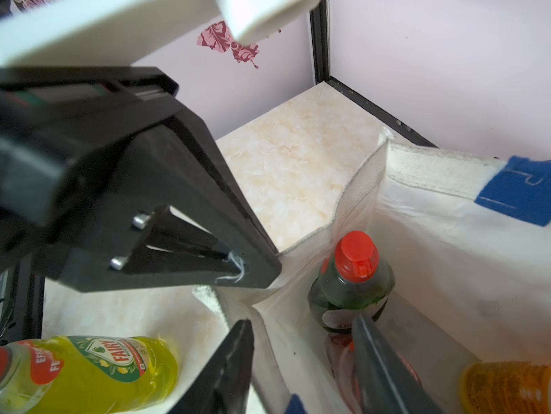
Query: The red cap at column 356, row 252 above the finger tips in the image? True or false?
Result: True.
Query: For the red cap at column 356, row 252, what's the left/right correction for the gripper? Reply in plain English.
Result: 34 mm right to line up with the red cap at column 356, row 252.
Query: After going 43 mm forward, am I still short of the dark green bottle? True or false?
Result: True.
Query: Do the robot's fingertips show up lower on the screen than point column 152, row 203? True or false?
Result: True.
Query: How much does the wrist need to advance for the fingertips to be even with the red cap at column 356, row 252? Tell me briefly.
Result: Still 61 mm.
